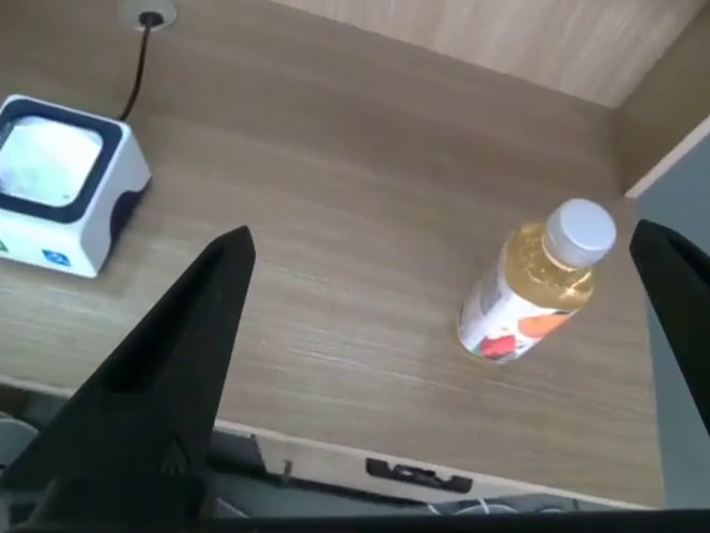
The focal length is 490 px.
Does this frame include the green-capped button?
nope
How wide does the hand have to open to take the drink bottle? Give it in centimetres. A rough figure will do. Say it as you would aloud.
seven centimetres
